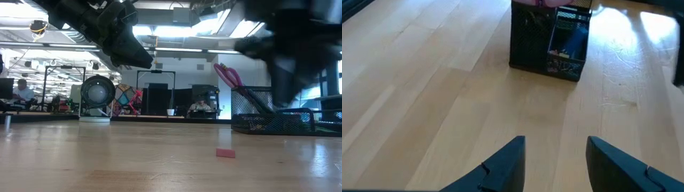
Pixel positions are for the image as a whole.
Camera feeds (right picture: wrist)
approach-axis distance from fingertips to the organizer at 549,38: 19.7 cm.
Tool tip up/down in camera frame to the organizer at 549,38: Up.
